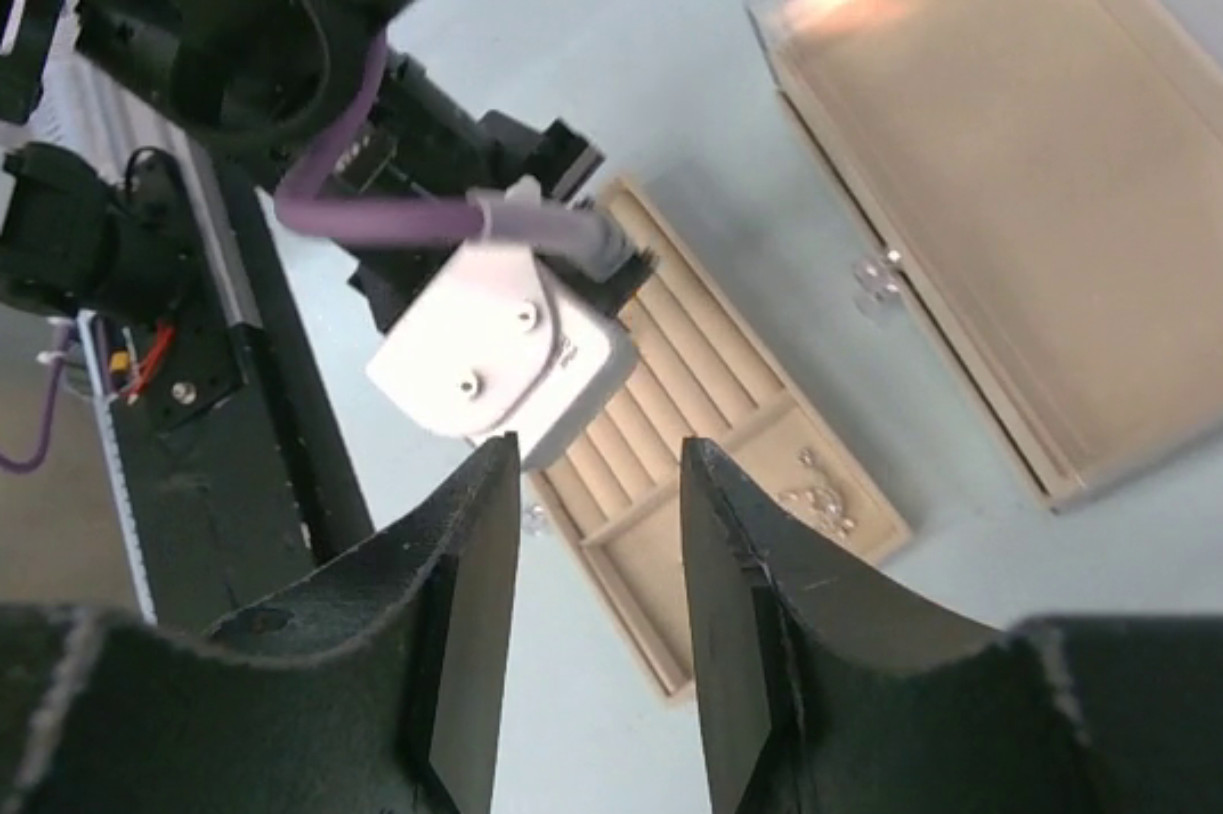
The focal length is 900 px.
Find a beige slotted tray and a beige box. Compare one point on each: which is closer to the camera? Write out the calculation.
Beige slotted tray: pixel (710, 381), depth ≈ 43.2 cm
Beige box: pixel (1075, 140), depth ≈ 36.7 cm
Comparison: 36.7 < 43.2
Closer to the camera: beige box
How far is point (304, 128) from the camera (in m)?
0.225
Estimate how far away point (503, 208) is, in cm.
18.0
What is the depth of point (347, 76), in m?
0.210
